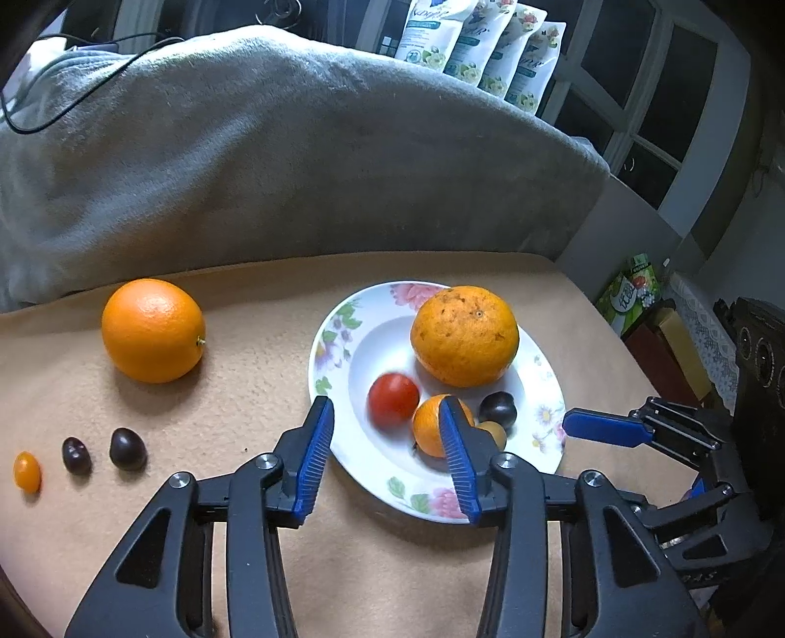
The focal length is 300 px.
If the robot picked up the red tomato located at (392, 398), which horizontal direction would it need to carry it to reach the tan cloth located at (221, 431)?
left
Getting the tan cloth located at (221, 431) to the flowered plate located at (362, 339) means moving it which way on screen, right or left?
right
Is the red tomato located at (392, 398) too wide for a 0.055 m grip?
nope
